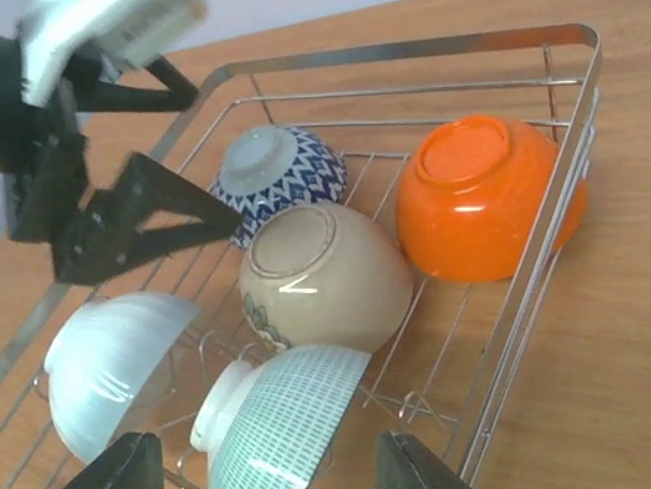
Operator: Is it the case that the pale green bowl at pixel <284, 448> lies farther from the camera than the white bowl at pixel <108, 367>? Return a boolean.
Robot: false
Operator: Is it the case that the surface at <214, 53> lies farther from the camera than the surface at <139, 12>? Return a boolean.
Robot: true
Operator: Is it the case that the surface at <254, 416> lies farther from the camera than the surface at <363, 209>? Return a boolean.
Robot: false
